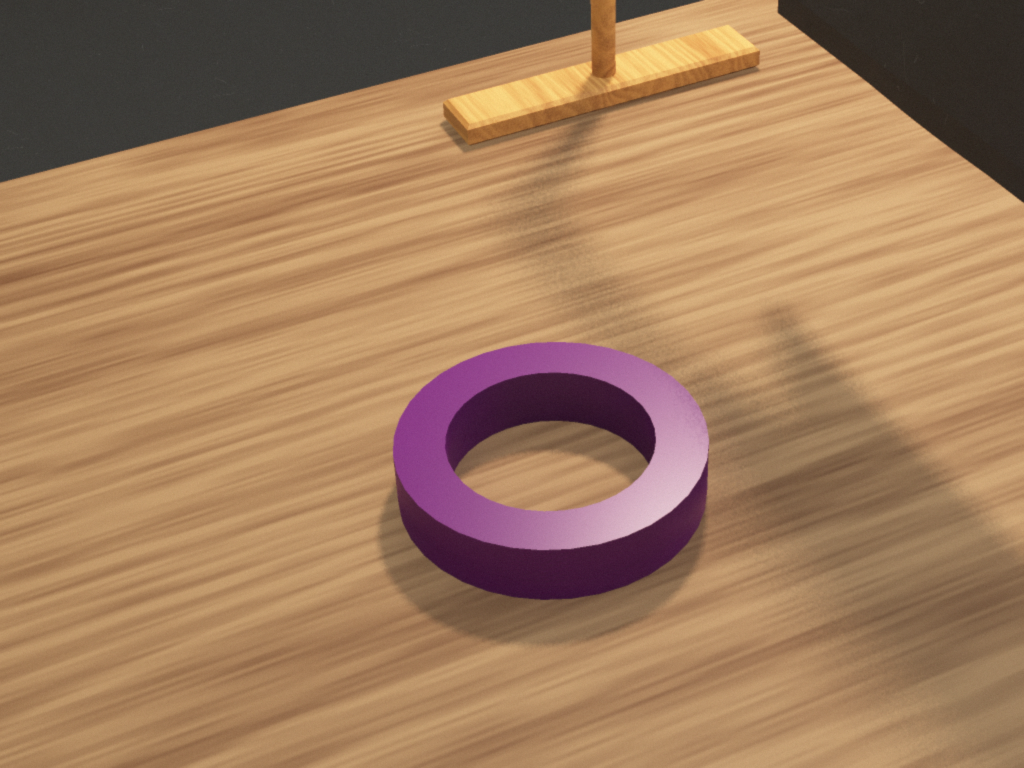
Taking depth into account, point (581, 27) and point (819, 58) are 194 centimeters apart.
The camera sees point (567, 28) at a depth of 277 centimeters.
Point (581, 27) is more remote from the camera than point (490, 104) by 194 centimeters.
